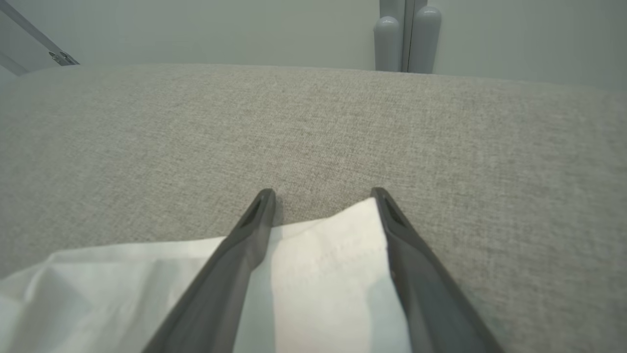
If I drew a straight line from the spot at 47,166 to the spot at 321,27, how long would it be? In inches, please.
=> roughly 15.3 in
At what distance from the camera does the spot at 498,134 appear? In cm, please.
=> That's 9.7 cm.
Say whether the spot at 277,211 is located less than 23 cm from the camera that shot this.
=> yep
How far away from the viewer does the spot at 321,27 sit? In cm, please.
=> Depth: 39.4 cm.
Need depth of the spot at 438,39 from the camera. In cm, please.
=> About 35.6 cm.
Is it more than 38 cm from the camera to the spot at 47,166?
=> nope
